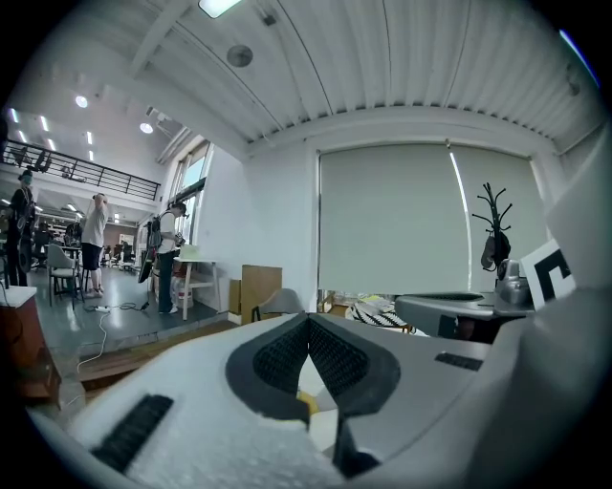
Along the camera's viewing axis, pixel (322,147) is 65.6 in out.
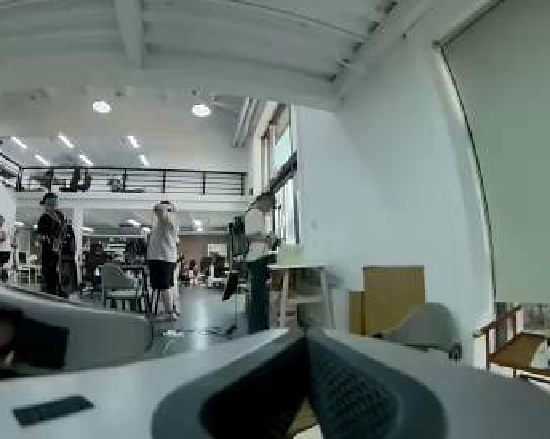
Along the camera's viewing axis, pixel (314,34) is 64.4 in out.
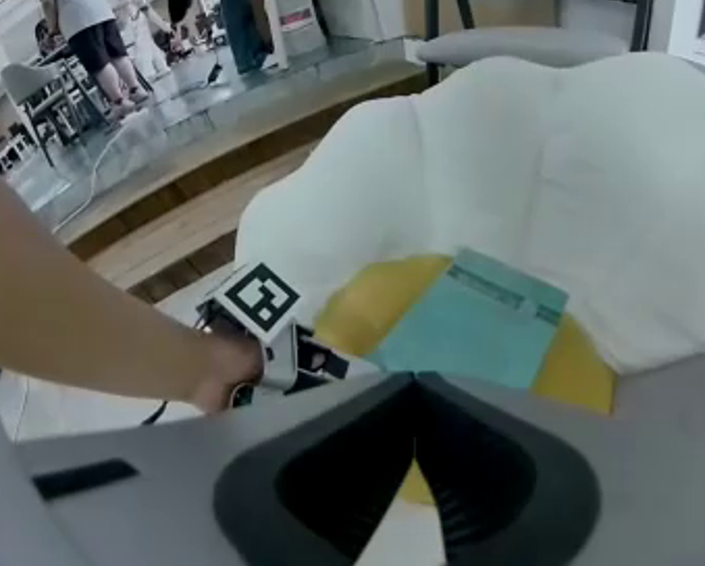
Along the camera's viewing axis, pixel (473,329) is 14.4 in out.
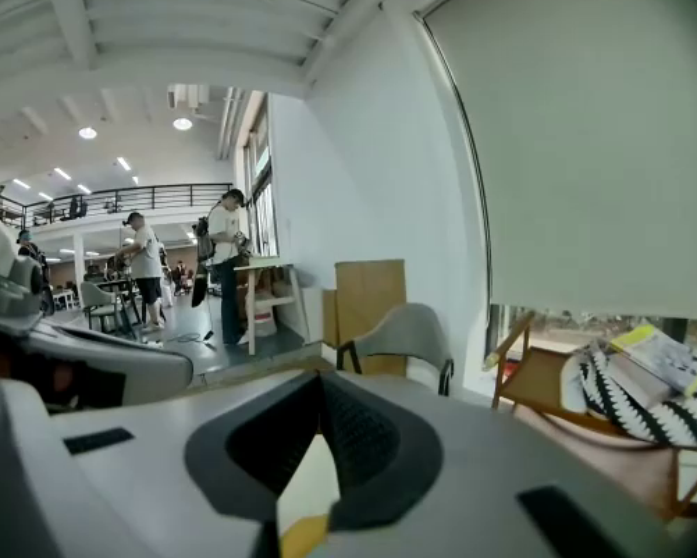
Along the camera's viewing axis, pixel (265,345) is 68.3 in out.
